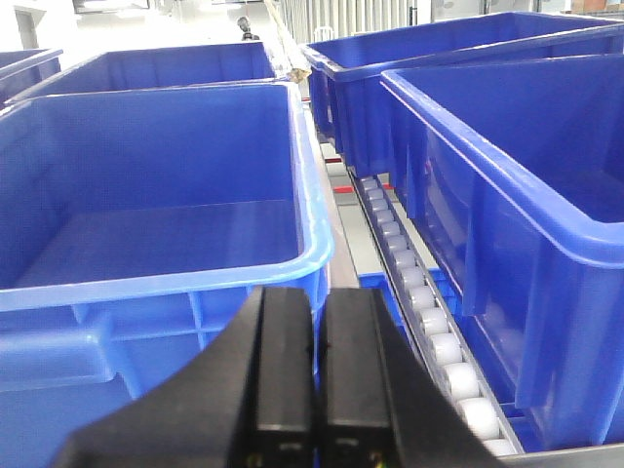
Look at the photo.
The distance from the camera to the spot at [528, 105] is 64 cm.
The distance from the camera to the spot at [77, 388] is 23 cm.
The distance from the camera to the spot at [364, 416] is 8 cm.
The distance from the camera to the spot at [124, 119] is 58 cm.
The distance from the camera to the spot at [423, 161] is 51 cm.
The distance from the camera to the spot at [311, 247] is 24 cm.
